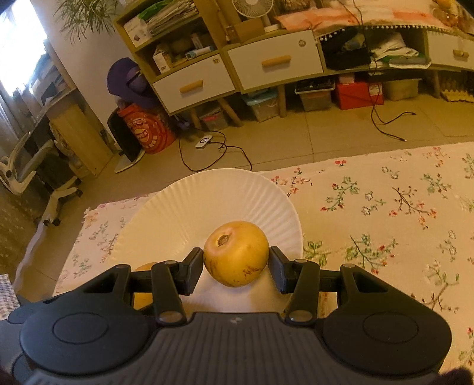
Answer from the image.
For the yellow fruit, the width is 0.046m.
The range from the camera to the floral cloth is 0.180m.
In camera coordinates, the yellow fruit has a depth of 0.135m.
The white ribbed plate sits 0.249m from the camera.
